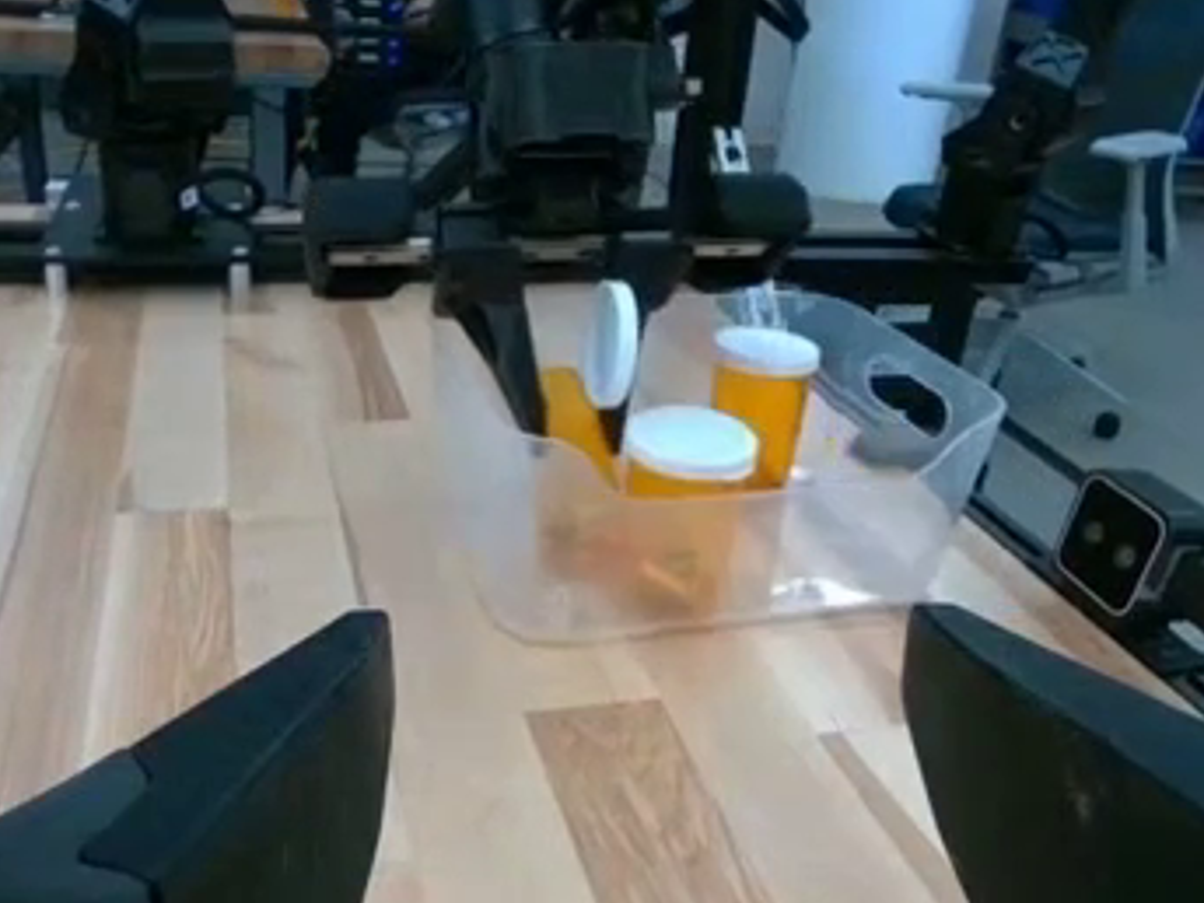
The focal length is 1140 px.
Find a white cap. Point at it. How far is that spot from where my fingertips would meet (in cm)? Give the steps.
Where the fingertips would meet: pixel (663, 661), depth: about 11.0 cm
White cap: pixel (694, 446), depth: about 39.6 cm
Forward = object depth - fingertip depth = 39.6 - 11.0 = 28.6 cm
Right of the fingertips: about 3.7 cm
Down from the fingertips: about -2.5 cm
Distance = sqrt(forward^2 + right^2 + down^2) = sqrt(28.6^2 + 3.7^2 + (-2.5)^2) = 28.9 cm
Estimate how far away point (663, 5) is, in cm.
40.3
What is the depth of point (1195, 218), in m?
4.642
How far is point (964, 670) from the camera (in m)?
0.092
